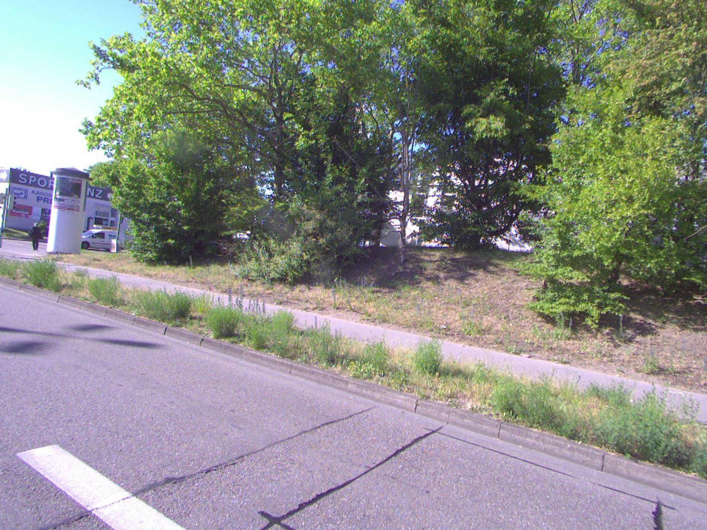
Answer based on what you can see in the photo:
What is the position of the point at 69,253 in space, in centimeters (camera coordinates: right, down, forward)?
(-1371, -50, 2178)

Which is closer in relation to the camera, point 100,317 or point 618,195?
point 618,195

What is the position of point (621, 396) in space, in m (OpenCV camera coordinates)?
(3.50, 1.65, 5.49)

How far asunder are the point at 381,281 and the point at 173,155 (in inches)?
432

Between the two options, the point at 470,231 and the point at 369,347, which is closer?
the point at 369,347

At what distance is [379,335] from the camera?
9140 millimetres

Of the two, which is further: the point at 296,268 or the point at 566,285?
the point at 296,268

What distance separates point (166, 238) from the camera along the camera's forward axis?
65.0ft

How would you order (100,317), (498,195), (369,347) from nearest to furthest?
1. (369,347)
2. (100,317)
3. (498,195)

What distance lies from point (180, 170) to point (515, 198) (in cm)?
1235

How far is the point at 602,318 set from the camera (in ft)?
31.1

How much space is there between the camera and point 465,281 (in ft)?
41.5

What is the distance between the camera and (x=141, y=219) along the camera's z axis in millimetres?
17495

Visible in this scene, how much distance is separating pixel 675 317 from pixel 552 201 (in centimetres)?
383

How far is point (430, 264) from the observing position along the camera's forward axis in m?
14.1

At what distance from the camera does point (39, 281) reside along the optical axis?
36.7ft

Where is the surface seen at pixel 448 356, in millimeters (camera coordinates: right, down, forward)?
(1721, 1585, 7731)

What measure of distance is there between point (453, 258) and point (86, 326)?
415 inches

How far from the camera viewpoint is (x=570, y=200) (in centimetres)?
996

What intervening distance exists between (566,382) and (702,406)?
7.19 ft

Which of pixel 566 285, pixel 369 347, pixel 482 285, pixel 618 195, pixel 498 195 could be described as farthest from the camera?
pixel 498 195

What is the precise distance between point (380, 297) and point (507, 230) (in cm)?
677

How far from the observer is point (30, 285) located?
11.4m
